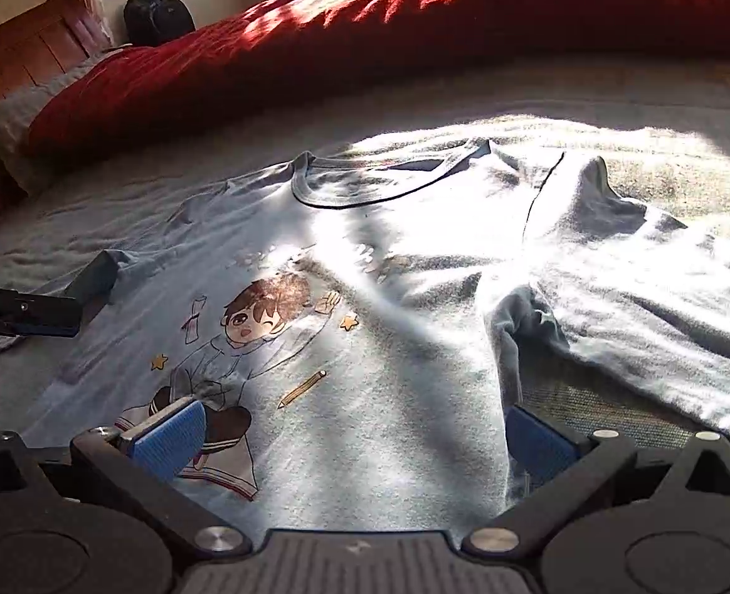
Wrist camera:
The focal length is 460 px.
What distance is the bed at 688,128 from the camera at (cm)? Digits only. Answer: 31.9
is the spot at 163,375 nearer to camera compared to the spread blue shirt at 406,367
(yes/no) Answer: no
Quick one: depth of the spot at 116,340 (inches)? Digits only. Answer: 13.1
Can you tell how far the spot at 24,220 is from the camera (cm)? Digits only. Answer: 83.9
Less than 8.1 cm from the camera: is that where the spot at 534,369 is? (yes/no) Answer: no
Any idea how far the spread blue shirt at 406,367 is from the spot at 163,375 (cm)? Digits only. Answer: 16.6
